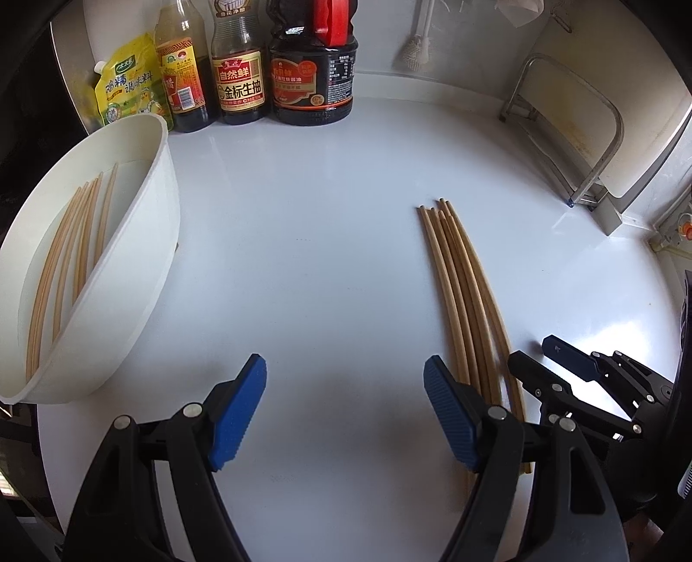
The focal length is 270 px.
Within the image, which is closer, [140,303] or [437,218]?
[140,303]

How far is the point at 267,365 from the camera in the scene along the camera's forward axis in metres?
0.15

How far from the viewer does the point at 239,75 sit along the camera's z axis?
0.20 metres

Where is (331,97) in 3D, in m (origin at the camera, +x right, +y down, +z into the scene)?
(-0.015, -0.213, 0.238)

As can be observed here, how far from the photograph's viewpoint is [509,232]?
21.8cm

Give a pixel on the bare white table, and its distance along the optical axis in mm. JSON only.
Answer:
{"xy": [312, 259], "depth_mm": 187}

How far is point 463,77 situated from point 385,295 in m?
0.39

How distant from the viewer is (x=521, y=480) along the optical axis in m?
0.12

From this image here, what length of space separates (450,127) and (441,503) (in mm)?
413

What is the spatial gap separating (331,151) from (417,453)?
0.27 m

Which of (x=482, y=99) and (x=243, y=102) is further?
(x=482, y=99)

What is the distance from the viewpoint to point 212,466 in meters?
0.06

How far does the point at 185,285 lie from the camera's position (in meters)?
0.17

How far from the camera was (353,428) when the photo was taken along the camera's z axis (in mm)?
140

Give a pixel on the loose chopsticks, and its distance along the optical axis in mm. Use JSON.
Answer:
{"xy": [462, 298], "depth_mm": 178}

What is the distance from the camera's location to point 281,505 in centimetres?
11.5

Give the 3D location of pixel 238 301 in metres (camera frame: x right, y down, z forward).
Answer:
(-0.072, 0.008, 0.170)

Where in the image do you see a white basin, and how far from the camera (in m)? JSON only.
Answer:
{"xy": [159, 242], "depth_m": 0.140}

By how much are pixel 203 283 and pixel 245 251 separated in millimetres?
40
